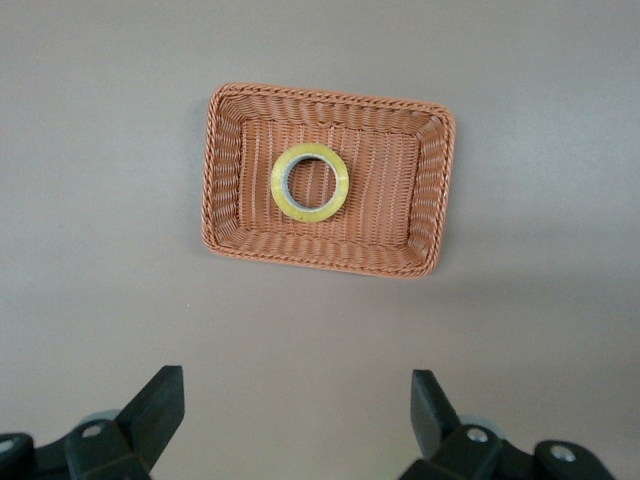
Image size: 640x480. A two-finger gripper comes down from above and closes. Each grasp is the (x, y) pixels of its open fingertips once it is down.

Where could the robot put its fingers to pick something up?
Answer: [[301, 226], [307, 200]]

